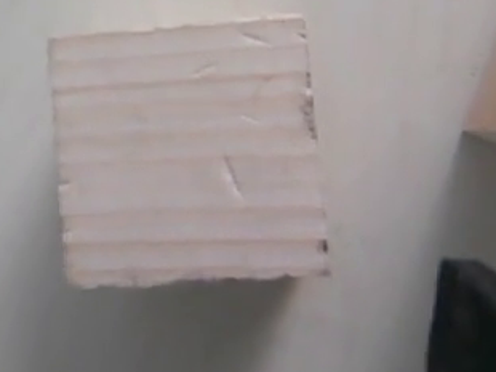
Determine whether the smallest wood cube near <188, 130> is narrower than 10 cm. Reply YES or NO.
YES
